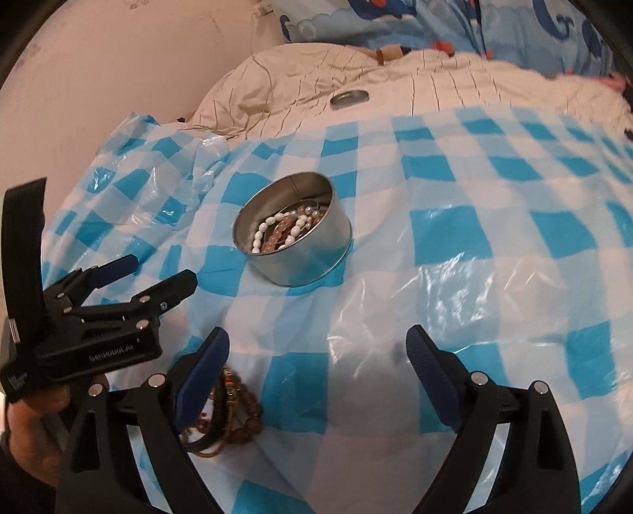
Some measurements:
What's the depth to the spot at (211,104)? No need to be exact.
Answer: 551 millimeters.
Relative to the camera, is the spot at (422,162) nearer than the spot at (294,470)? (Y/N)
Answer: N.
How far does the spot at (362,314) lie from the point of view of this shot? No need to be exact.
Answer: I'd estimate 154 millimeters.
Could you check which is nearer to the camera, the spot at (515,219) or the spot at (374,446)?
Answer: The spot at (374,446) is in front.
Give me the direct distance from the spot at (515,219) to the spot at (374,446). No need to be exact.
Answer: They're about 191 millimeters apart.
